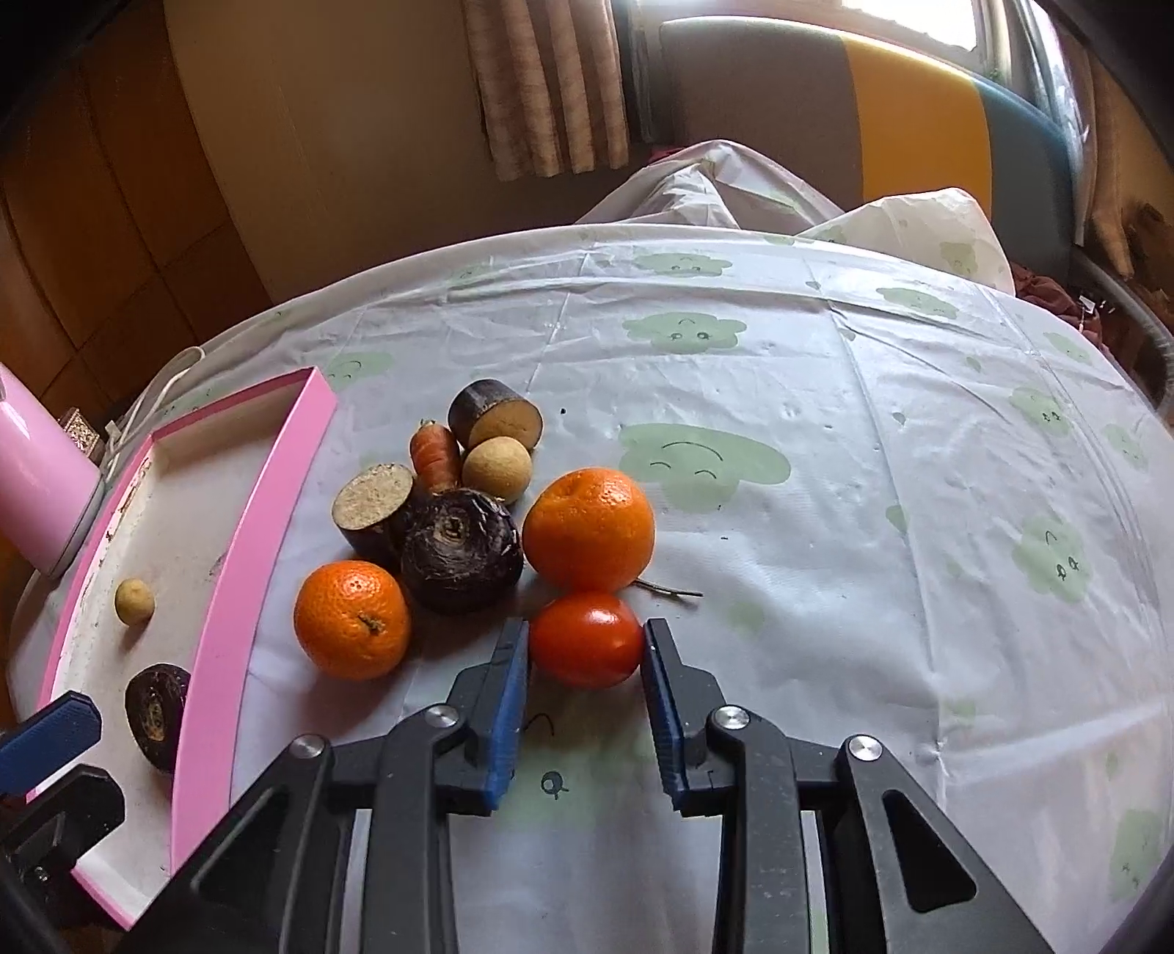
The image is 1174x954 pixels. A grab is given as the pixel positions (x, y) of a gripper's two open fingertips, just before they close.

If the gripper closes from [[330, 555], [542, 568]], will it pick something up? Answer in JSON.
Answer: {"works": false, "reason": "blocked"}

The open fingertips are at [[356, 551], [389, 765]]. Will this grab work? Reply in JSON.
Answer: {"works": false, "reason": "finger_hits_object"}

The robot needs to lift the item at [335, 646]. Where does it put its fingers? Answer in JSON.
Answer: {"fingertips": [[280, 645], [481, 641]]}

